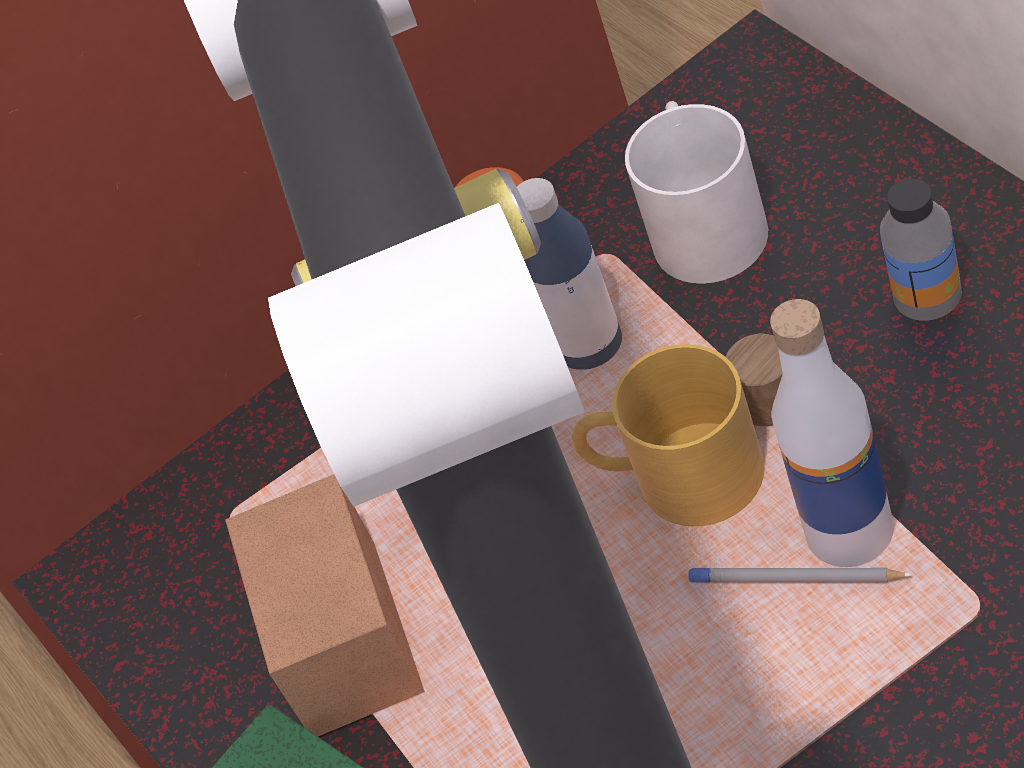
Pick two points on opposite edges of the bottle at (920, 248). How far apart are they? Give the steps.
Real size ≈ 4.8 cm
Opposite edges: (884, 255), (953, 243)
Apparent size = √((953 - 884)² + (255 - 243)²) = 70 px
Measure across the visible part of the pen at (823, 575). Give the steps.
Real size ≈ 14.9 cm
Opposite edges: (688, 575), (910, 575)
Apparent size = 910 - 688 = 222 px
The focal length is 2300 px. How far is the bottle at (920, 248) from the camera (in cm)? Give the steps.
Distance from the camera = focal length · real size / apparent size = 2300 · 4.8 / 70 = 157.7 cm
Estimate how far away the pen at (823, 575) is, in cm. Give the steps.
Distance from the camera = focal length · real size / apparent size = 2300 · 14.9 / 222 = 154.4 cm
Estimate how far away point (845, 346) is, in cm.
166.4
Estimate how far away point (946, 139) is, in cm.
175.9
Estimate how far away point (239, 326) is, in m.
2.145
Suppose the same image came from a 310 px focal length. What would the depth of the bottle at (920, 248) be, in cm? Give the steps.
Distance from the camera = focal length · real size / apparent size = 310 · 4.8 / 70 = 21.3 cm
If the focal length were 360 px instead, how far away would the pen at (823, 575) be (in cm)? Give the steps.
Distance from the camera = focal length · real size / apparent size = 360 · 14.9 / 222 = 24.2 cm
